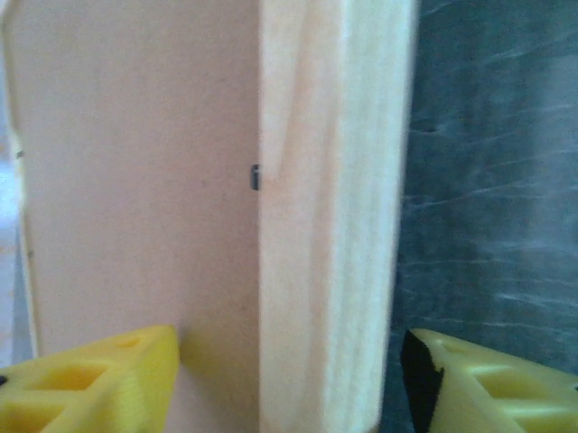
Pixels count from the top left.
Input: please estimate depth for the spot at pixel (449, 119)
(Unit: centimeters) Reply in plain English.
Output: Roughly 10.0cm from the viewpoint.
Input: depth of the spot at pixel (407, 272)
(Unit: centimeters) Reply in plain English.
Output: Looks like 10.9cm.
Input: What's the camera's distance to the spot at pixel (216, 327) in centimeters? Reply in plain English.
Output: It's about 10.3cm away.
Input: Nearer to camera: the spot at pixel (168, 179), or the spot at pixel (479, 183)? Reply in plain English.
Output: It's the spot at pixel (479, 183).
